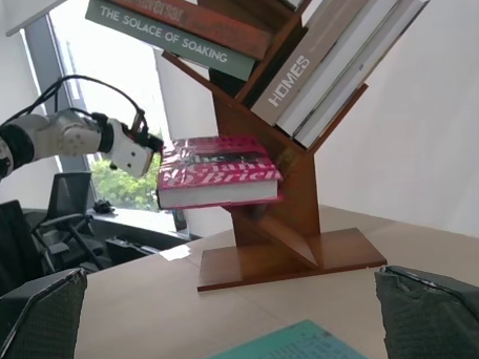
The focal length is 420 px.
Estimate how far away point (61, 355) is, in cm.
8.4
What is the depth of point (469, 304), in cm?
7.1
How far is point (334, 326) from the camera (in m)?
0.480
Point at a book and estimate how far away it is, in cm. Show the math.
Position in the image: (219, 174)
Endpoints: (158, 174), (277, 169)
Size in the image = √((277 − 158)² + (174 − 169)²) = 119 px
True size ≈ 15.2 cm
Depth = focal length × true size ÷ size in the image = 420 × 15.2 ÷ 119 = 53.6 cm
